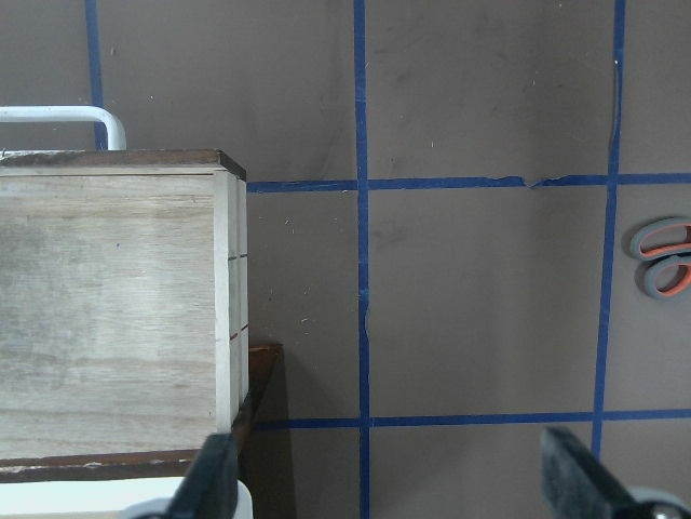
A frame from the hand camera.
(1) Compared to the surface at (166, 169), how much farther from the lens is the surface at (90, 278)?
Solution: 6 cm more distance.
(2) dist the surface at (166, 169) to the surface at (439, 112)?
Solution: roughly 27 cm
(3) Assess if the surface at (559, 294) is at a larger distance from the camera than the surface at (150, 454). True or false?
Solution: True.
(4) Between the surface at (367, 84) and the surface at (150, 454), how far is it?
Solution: About 35 cm, straight-line.
